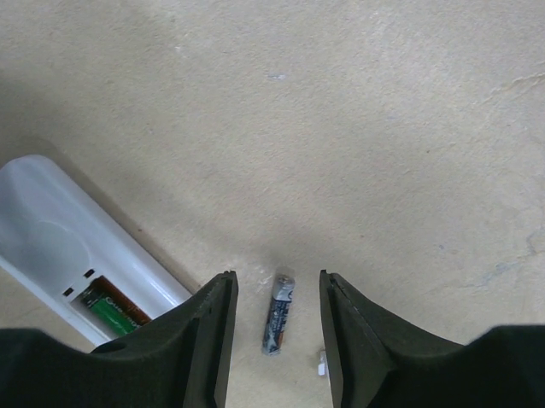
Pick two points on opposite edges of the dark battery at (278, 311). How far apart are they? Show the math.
Actual span ≈ 4.3 cm
Edges: (270, 354), (286, 275)
Apparent span = √((286 - 270)² + (354 - 275)²) = 81 px
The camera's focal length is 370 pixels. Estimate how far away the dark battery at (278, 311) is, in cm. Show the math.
Distance from the camera = focal length · actual span / apparent span = 370 · 4.3 / 81 = 19.6 cm
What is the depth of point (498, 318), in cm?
20.3
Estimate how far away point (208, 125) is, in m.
0.167
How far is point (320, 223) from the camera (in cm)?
18.3
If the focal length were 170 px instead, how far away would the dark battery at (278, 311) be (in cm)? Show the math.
Distance from the camera = focal length · actual span / apparent span = 170 · 4.3 / 81 = 9.0 cm
